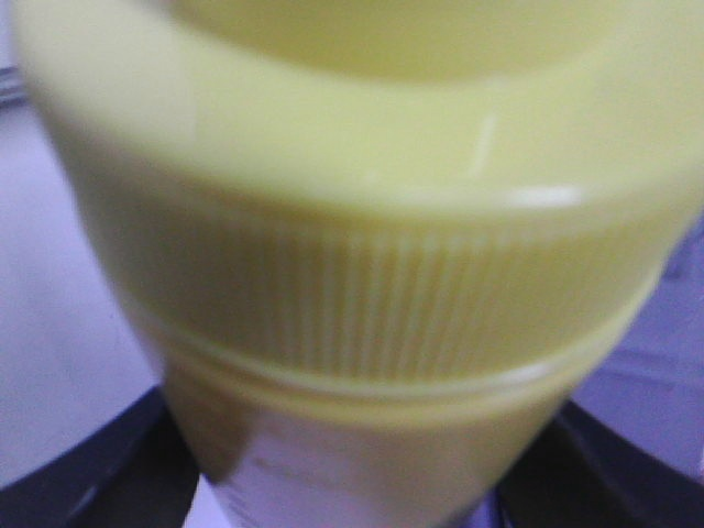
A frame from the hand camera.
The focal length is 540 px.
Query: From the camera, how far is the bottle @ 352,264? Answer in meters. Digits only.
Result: 0.070
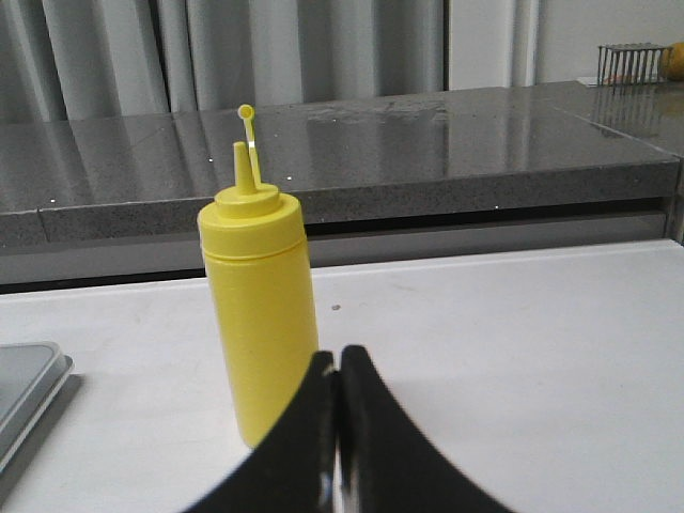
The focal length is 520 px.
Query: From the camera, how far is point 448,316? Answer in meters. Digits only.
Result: 0.487
